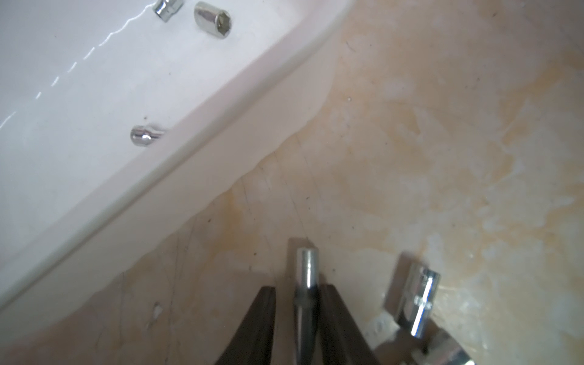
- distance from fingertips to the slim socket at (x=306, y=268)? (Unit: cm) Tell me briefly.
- Estimated at 1.3 centimetres.
